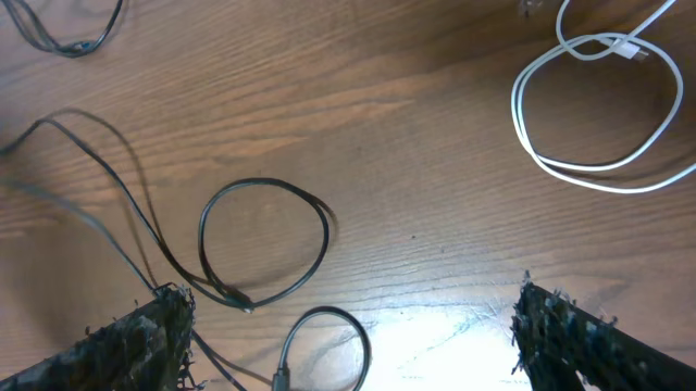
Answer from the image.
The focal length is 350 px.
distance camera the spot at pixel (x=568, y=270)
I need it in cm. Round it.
27

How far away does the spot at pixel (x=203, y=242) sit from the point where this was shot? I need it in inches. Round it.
14

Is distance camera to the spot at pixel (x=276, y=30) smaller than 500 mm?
Yes.

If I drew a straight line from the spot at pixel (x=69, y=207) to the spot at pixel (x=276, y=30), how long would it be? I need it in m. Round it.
0.33

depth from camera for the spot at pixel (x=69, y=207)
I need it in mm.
426

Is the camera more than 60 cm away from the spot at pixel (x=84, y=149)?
No.

